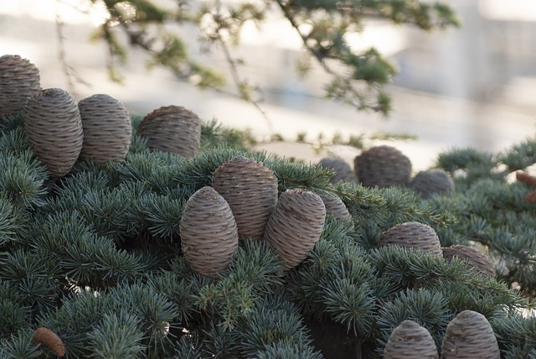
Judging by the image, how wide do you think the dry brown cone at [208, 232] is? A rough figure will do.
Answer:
2 in wide.
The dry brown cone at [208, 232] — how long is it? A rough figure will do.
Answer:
Probably 3 in.
